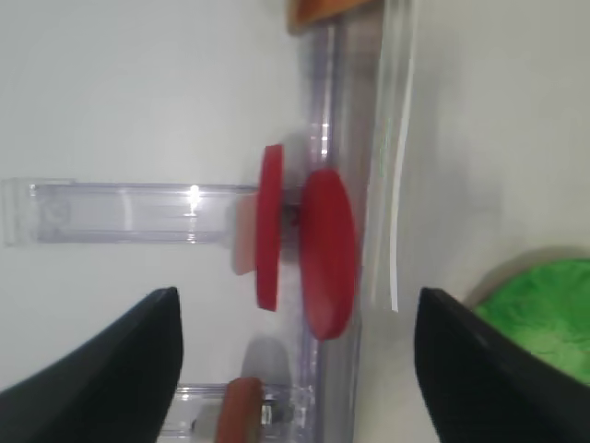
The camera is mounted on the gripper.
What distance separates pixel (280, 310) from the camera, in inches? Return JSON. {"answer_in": 10.9}
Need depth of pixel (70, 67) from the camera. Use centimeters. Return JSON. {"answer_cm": 24.9}
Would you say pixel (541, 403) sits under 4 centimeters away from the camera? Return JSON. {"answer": false}
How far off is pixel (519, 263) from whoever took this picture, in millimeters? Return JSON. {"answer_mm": 268}
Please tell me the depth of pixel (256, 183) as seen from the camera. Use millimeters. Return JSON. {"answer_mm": 262}
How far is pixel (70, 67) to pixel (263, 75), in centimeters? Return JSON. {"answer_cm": 10.5}
